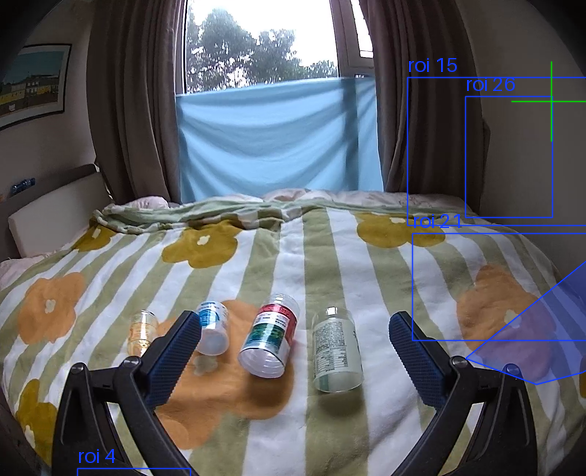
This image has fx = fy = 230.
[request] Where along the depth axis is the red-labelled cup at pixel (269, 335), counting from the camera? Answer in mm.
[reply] Approximately 265 millimetres.
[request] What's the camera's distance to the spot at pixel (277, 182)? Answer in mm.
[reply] Approximately 1131 millimetres.
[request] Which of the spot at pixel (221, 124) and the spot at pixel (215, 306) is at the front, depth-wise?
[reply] The spot at pixel (215, 306).
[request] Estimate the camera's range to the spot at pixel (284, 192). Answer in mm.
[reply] Approximately 912 millimetres.
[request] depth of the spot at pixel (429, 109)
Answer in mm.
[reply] Approximately 728 millimetres.
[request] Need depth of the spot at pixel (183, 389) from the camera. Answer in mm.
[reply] Approximately 248 millimetres.
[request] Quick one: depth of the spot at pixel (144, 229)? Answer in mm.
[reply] Approximately 711 millimetres.
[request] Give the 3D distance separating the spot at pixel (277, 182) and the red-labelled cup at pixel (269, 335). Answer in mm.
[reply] Approximately 982 millimetres.
